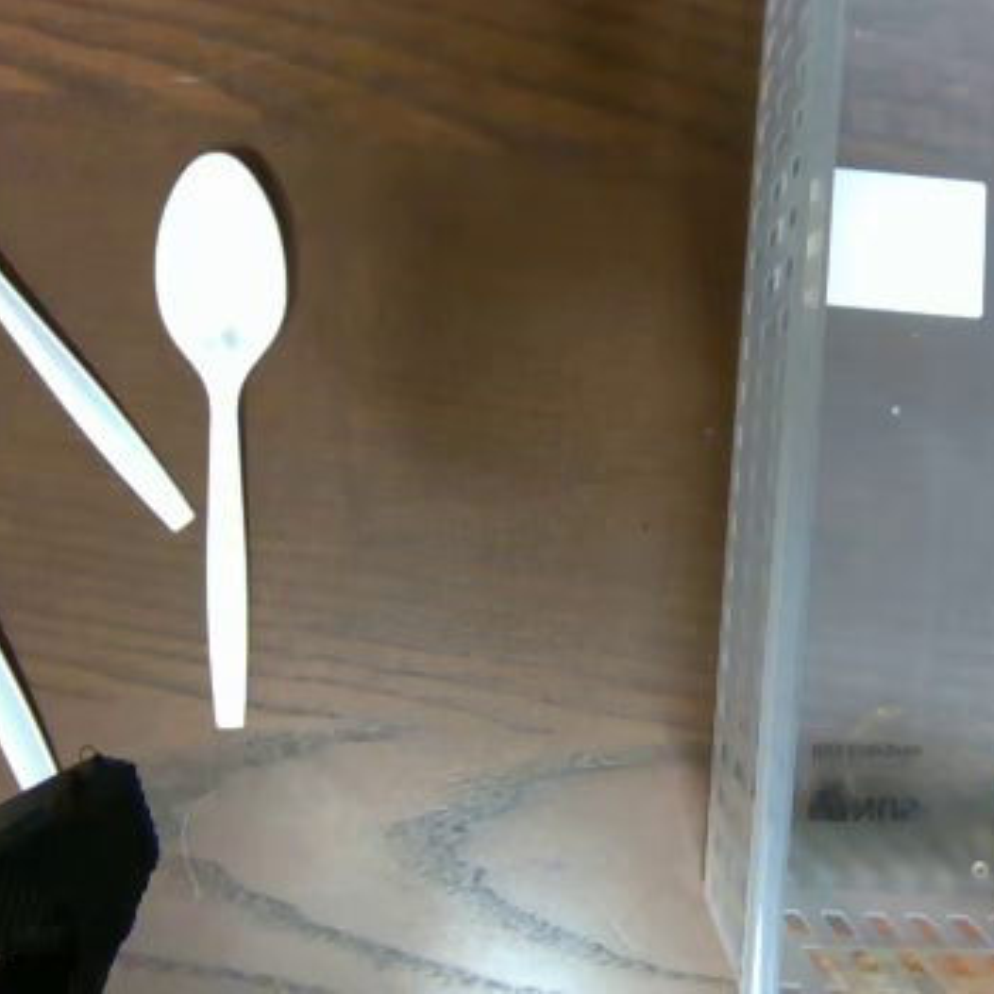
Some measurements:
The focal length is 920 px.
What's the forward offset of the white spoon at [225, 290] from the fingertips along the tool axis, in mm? 203 mm
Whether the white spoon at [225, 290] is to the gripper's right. No
